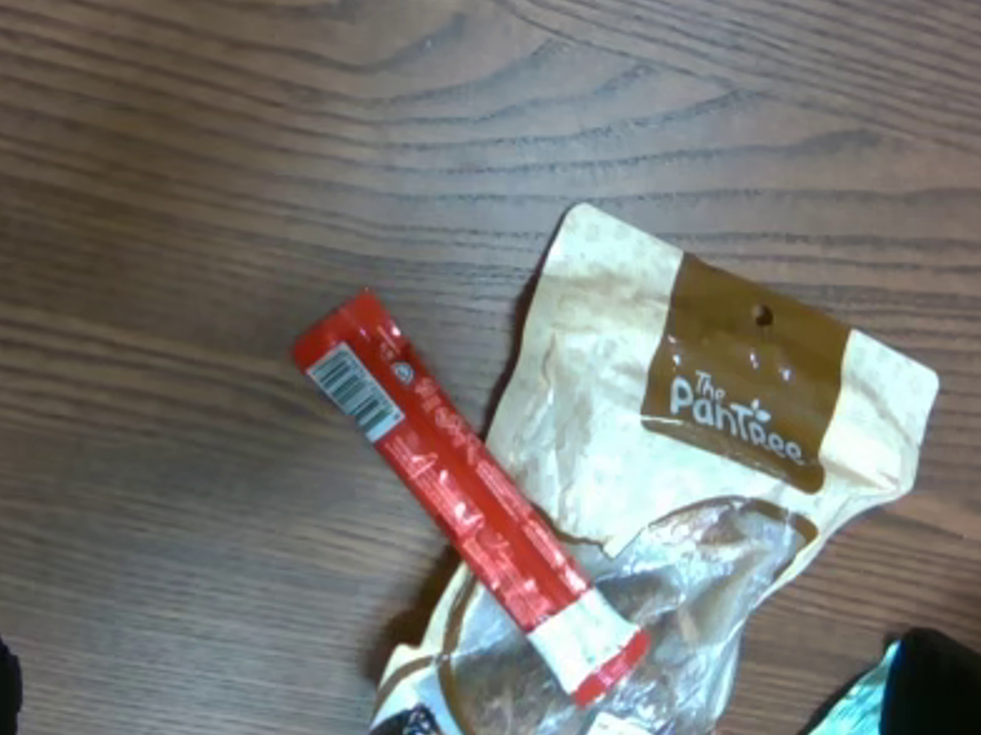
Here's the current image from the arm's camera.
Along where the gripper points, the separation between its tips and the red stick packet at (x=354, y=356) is 17.7 centimetres.
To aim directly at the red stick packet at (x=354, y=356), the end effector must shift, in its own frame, down.
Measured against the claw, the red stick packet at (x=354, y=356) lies left.
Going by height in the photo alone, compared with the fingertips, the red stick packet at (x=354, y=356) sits higher.
